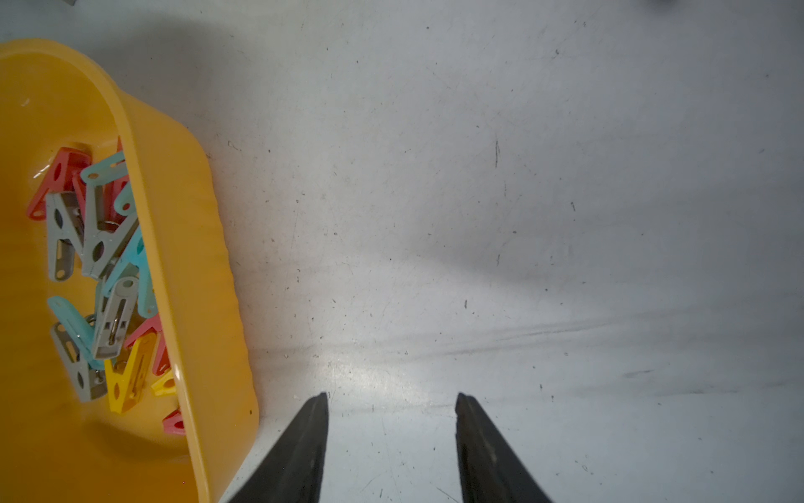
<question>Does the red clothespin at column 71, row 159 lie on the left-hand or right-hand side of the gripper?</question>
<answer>Left.</answer>
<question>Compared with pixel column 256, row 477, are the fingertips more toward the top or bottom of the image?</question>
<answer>Top.</answer>
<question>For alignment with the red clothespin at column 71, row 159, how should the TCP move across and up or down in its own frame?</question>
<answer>21.2 centimeters to the left, 5.6 centimeters up.</answer>
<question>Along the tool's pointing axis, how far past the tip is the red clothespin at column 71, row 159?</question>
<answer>Approx. 12.4 centimeters.</answer>
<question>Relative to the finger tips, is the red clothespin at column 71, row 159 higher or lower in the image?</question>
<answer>Higher.</answer>
